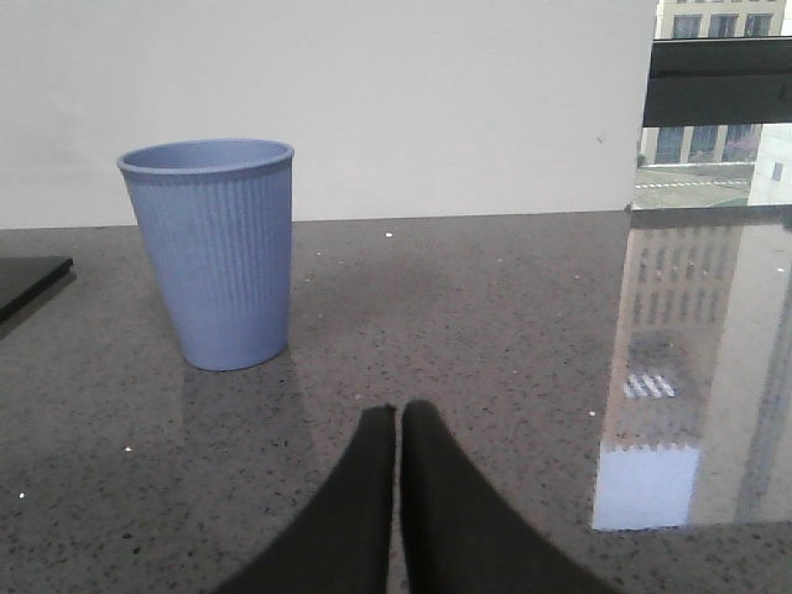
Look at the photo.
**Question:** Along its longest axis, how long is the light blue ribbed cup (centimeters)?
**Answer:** 12.5 centimetres

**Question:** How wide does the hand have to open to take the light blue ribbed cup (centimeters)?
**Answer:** 6.8 centimetres

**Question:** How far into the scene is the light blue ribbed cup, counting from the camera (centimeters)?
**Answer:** 28.2 centimetres

